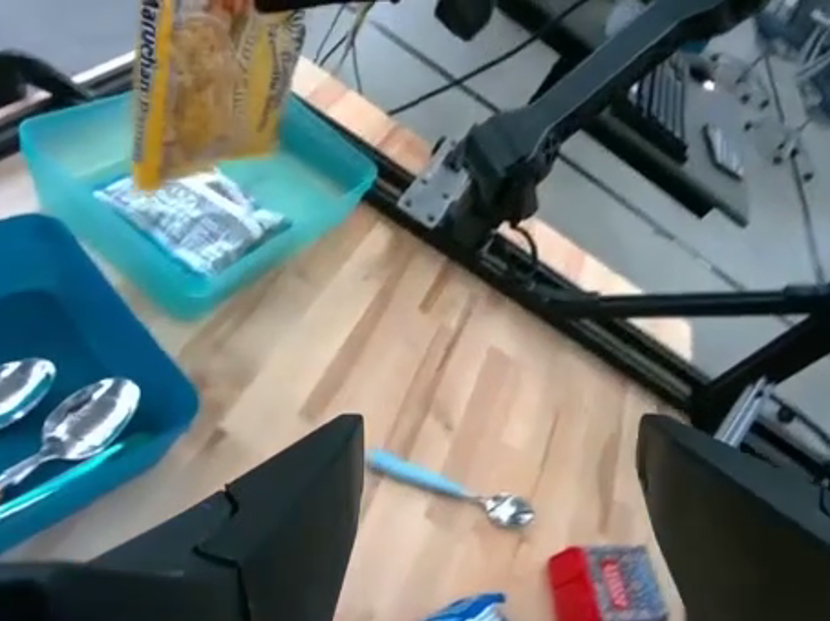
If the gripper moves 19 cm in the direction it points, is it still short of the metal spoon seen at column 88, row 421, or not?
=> yes
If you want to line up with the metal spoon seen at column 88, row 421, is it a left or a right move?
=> left
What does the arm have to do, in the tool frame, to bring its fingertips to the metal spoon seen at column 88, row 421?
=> left: 24.8 cm, down: 12.8 cm, forward: 24.3 cm
